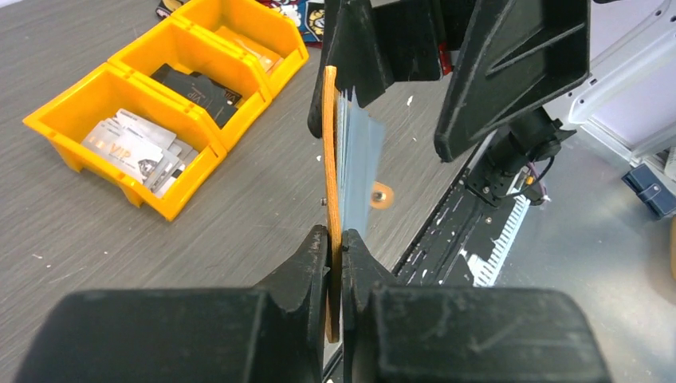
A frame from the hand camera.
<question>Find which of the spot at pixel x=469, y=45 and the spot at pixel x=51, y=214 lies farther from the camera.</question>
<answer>spot at pixel x=51, y=214</answer>
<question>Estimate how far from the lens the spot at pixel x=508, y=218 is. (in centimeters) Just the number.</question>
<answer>58.2</answer>
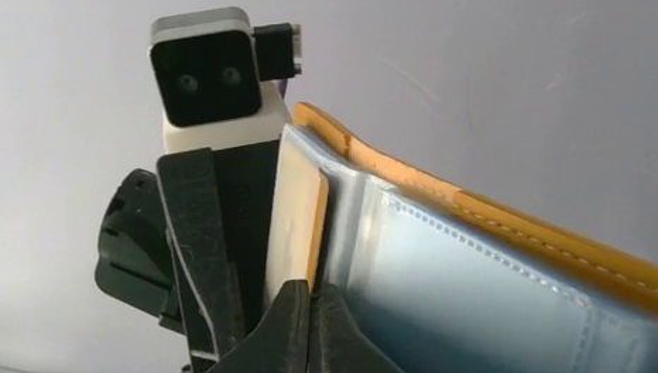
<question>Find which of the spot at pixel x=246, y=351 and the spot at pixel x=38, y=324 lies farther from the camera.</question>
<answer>spot at pixel x=38, y=324</answer>
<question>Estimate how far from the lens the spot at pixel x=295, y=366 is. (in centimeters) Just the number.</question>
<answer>9.0</answer>
